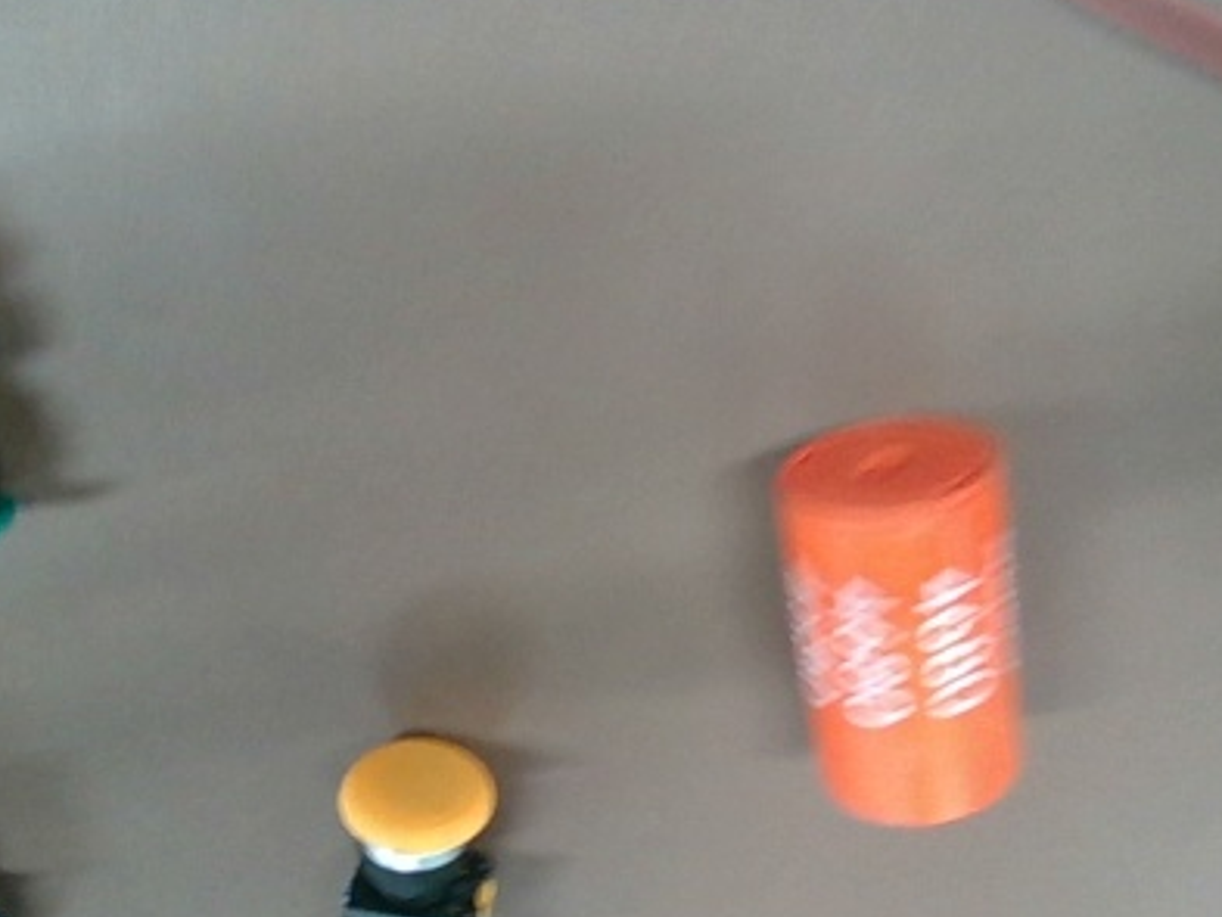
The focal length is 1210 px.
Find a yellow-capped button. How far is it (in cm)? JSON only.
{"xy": [418, 797], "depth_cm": 30.8}
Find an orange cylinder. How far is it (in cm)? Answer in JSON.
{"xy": [890, 505], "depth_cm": 23.8}
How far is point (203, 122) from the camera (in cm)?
25.2
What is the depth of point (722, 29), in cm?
23.5
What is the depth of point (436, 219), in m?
0.258
